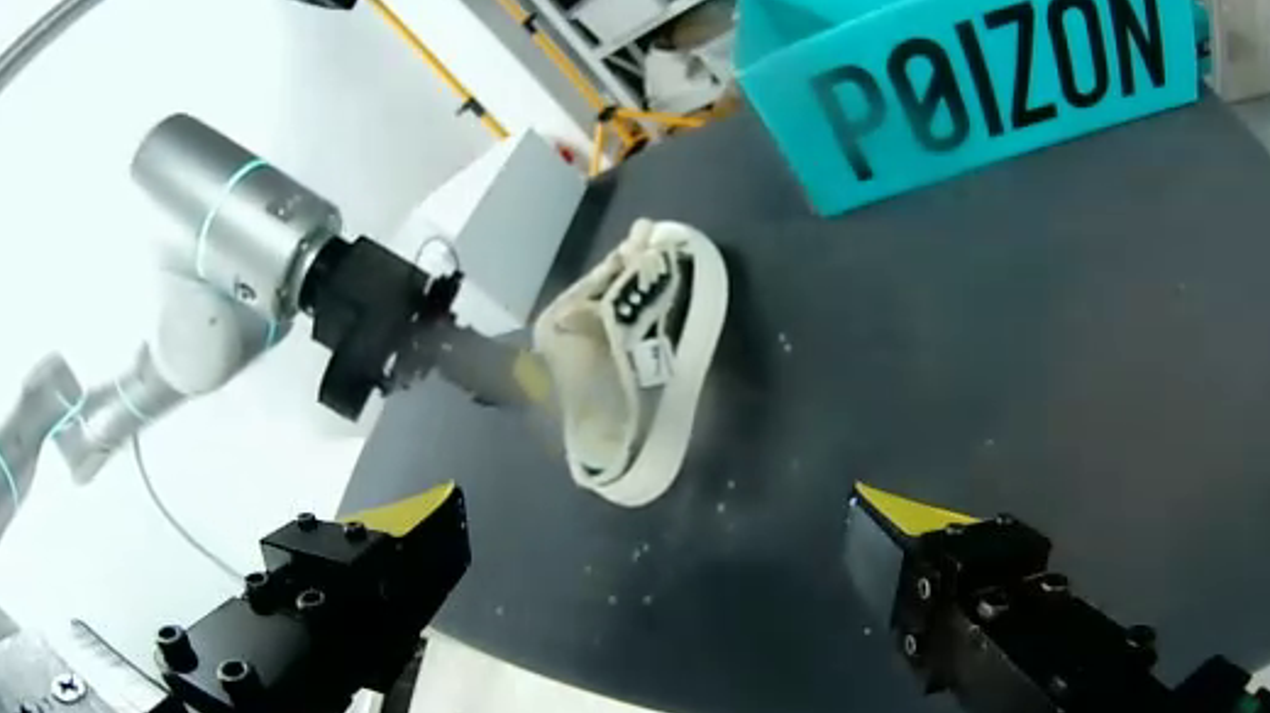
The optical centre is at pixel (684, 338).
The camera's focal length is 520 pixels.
Input: Assuming the axes x right, y down, z forward, what is the location of the shoe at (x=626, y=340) in centimeters relative to the camera?
Output: (-2.4, 1.8, 36.8)
